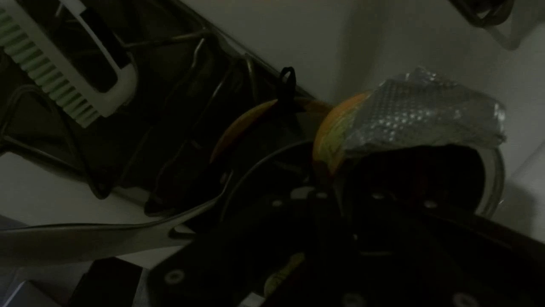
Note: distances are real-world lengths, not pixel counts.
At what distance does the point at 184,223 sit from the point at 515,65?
17.17 inches

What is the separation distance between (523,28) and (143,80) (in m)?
0.445

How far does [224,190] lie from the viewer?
0.799 ft

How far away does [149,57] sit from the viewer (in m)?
0.326

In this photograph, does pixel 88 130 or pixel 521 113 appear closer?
pixel 88 130

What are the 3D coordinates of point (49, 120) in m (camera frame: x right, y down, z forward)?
(-0.233, -0.036, 0.323)

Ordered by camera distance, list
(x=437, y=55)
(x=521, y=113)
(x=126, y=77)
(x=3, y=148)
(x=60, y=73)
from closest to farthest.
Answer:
(x=60, y=73) < (x=126, y=77) < (x=3, y=148) < (x=437, y=55) < (x=521, y=113)

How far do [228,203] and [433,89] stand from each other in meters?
0.159

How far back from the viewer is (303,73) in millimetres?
350

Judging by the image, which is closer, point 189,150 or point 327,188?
point 327,188

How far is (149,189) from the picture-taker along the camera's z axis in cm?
37.4

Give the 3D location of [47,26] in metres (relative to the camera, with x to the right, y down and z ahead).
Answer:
(-0.183, -0.103, 0.252)

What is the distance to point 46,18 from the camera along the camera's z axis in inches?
9.86

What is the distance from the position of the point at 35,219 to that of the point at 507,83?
0.596 meters

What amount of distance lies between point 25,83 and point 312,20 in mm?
272

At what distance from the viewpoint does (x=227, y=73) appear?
337 mm

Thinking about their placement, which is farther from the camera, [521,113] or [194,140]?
[521,113]

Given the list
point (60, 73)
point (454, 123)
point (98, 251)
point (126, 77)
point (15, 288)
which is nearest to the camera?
point (454, 123)

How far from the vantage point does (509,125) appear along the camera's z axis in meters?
0.429

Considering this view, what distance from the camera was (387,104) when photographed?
130 millimetres

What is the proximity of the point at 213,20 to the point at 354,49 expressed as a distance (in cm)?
15.6

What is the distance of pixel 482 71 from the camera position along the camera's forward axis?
1.278ft

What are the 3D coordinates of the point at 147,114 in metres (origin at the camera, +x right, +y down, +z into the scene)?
(-0.139, -0.044, 0.341)
